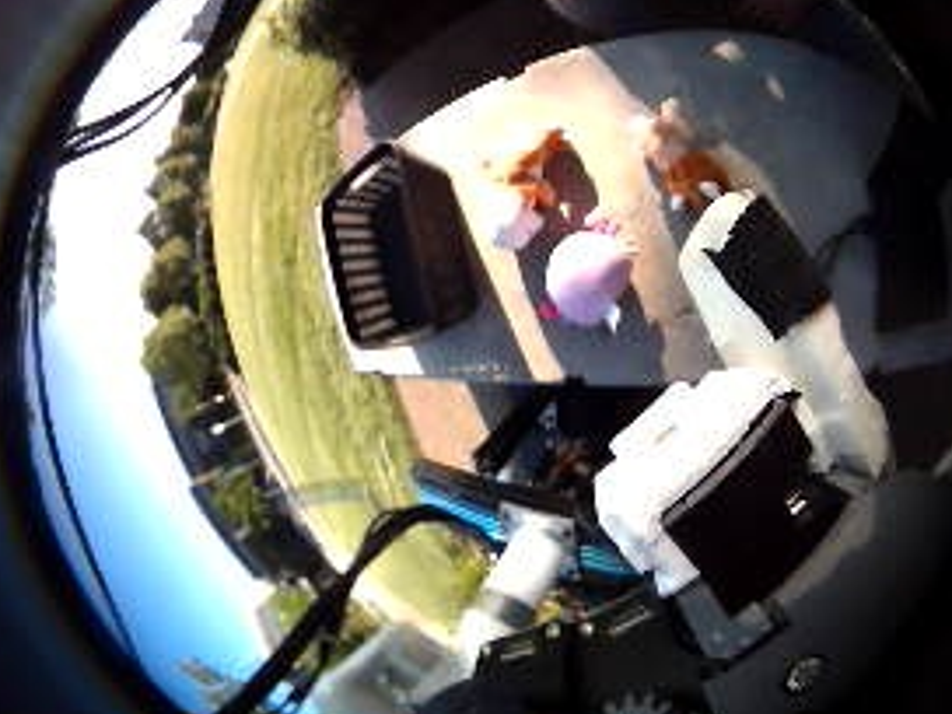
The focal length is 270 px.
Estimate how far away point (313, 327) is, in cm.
214.7
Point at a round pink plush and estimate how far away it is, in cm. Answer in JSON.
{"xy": [593, 267], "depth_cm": 31.8}
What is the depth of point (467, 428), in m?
1.481
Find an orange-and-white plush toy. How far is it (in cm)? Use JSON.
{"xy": [698, 180], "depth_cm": 23.9}
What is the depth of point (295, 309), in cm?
229.1
